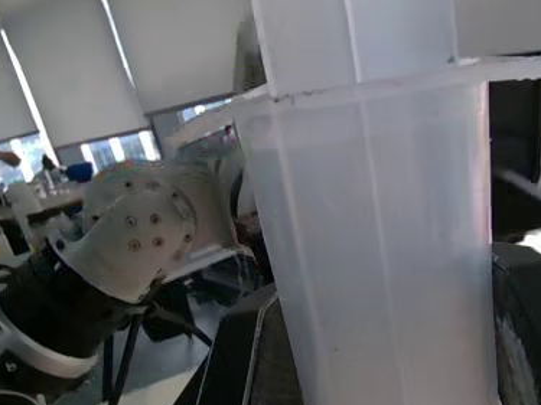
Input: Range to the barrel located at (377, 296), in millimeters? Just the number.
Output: 76
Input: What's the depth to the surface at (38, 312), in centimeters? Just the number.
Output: 28.9
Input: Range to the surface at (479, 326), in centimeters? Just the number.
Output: 7.8
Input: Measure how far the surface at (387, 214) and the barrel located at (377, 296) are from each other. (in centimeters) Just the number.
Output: 1.2
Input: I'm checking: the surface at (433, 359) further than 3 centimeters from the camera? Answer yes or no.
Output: Yes.
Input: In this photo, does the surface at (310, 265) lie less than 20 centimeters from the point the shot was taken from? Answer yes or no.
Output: Yes.
